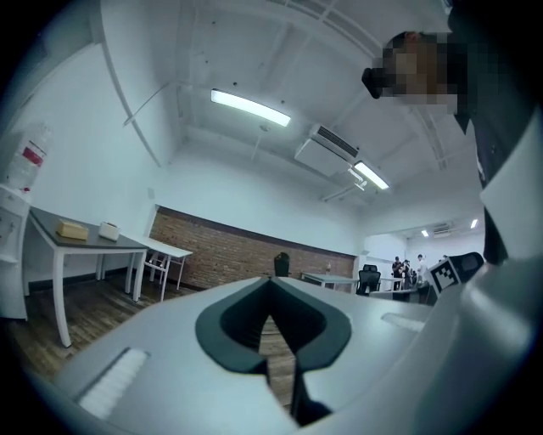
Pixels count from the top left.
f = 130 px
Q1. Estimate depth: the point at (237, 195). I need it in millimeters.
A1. 2415 millimeters

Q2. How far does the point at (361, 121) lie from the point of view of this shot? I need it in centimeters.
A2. 157.0 centimeters

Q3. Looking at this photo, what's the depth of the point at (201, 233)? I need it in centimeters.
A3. 217.5 centimeters

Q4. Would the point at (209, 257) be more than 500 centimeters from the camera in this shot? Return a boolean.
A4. false

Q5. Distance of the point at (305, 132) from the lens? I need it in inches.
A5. 76.4 inches

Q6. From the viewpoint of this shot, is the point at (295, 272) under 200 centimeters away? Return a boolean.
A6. false

